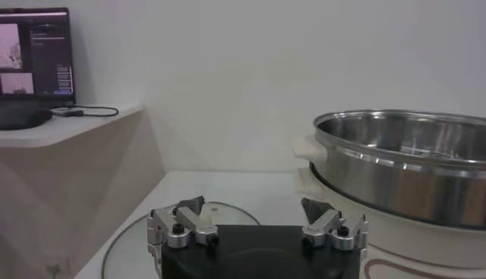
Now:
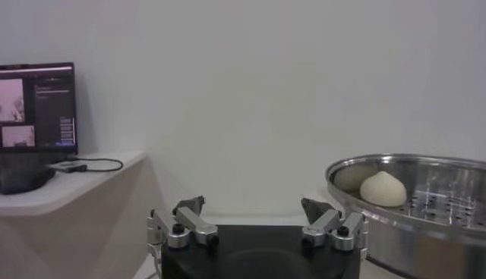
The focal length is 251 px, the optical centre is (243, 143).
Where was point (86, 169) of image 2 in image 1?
[82, 114]
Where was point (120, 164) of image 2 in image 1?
[116, 111]
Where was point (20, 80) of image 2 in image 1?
[15, 25]
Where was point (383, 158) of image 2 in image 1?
[373, 114]
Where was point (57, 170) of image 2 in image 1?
[54, 114]
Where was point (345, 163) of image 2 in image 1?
[336, 116]
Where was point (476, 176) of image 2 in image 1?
[461, 130]
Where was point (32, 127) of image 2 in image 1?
[30, 75]
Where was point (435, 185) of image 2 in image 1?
[421, 141]
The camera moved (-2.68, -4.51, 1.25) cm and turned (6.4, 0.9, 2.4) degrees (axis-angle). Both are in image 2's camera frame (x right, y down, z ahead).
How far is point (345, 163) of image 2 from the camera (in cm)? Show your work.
Same point in image 1: (336, 116)
Lens distortion: small
Corrected for the turn = (336, 116) rotated by (-6.4, -0.9, -2.4) degrees = (330, 140)
Disparity in y = 140 - 163 = -23 px
Pixels from centre = 140 - 143 = -3 px
Depth = (focal length * move down - pixels from centre * move ahead) / disparity = (251 * (-4.51) - (-3) * 1.25) / (-23) = (-1132.01 - (-3.75)) / (-23) = -1128.26 / (-23) = 49.1 cm
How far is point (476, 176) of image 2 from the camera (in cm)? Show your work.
Same point in image 1: (461, 130)
Lens distortion: small
Corrected for the turn = (461, 130) rotated by (-6.4, -0.9, -2.4) degrees = (454, 149)
Disparity in y = 149 - 176 = -27 px
Pixels from centre = 149 - 143 = 6 px
Depth = (focal length * move down - pixels from centre * move ahead) / disparity = (251 * (-4.51) - 6 * 1.25) / (-27) = (-1132.01 - 7.5) / (-27) = -1139.51 / (-27) = 42.2 cm
